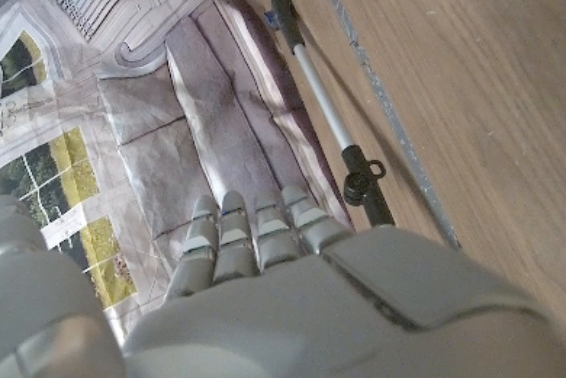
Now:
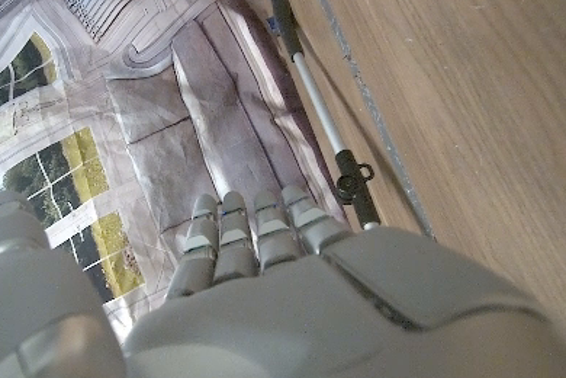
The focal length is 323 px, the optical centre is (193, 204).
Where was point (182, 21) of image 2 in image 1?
[176, 17]
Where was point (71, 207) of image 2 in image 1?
[59, 211]
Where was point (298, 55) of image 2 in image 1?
[299, 47]
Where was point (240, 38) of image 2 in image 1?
[237, 35]
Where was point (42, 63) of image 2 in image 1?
[32, 62]
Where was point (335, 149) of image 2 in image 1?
[342, 144]
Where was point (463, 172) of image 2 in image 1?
[498, 163]
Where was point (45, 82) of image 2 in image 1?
[34, 82]
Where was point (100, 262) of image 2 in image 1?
[90, 270]
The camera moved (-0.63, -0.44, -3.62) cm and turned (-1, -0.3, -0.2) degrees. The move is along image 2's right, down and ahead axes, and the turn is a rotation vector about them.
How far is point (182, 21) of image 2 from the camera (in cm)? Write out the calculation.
In image 1: (176, 17)
Lens distortion: small, but non-square pixels can throw off triangulation
Estimated depth ≈ 71.2 cm
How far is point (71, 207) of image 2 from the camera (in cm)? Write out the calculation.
In image 1: (59, 211)
Lens distortion: small
Corrected for the turn = (59, 211) rotated by (1, 0.3, 0.2) degrees = (61, 205)
Parallax in x = 61 - 71 = -10 px
Pixels from centre = 61 - 193 = -132 px
Depth = (focal length · move right - pixels from centre · move ahead) / parallax = (323 · (-0.63) - (-132) · (-3.62)) / (-10) = (-203.49 - 477.84) / (-10) = -681.33 / (-10) = 68.1 cm
